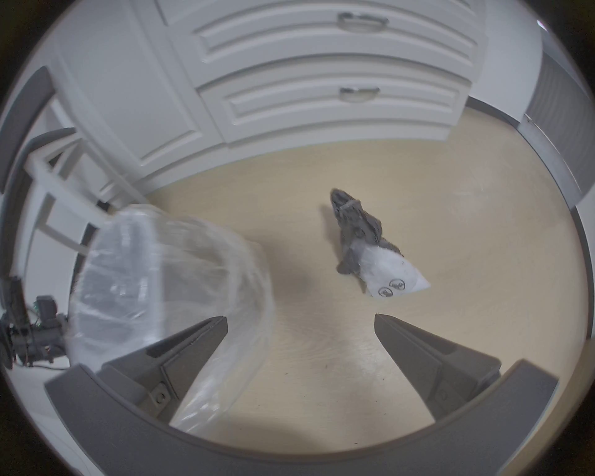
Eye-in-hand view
more remote of point <262, 385> and point <296, 173>: Point <296, 173>
depth of point <363, 160>: 41.8 centimetres
depth order point <180, 154> vs point <330, 238> - farther: Point <180, 154>
point <180, 154> / point <352, 339> distance: 68.5 centimetres
